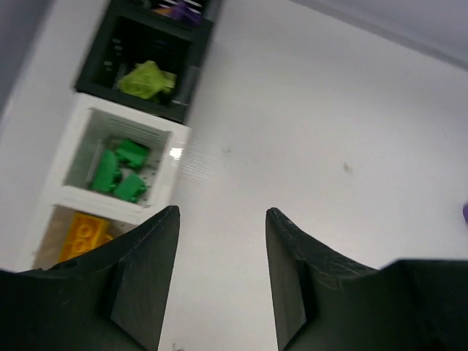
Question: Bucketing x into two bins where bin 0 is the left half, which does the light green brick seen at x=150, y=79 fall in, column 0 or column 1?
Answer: Column 0.

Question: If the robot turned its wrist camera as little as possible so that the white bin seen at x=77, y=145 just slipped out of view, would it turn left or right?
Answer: Right.

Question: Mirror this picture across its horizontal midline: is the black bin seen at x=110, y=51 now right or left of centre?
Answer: Left.

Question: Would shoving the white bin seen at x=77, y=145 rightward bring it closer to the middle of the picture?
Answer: Yes.

